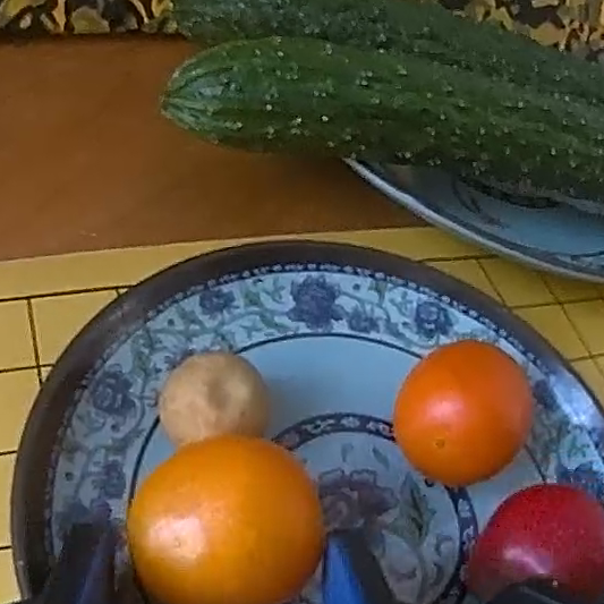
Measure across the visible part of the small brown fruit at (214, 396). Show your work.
Actual size ≈ 2.2 cm
Endpoints: (157, 406), (265, 388)
Size in pixels = √((265 − 157)² + (406 − 388)²) = 109 px
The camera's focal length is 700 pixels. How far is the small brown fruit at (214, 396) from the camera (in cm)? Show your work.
Distance = focal length × actual size ÷ size in pixels = 700 × 2.2 ÷ 109 = 14.1 cm
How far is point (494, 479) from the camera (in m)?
0.163
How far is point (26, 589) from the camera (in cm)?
11.7
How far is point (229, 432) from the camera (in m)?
0.137
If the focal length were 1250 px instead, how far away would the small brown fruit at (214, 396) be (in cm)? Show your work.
Distance = focal length × actual size ÷ size in pixels = 1250 × 2.2 ÷ 109 = 25.2 cm
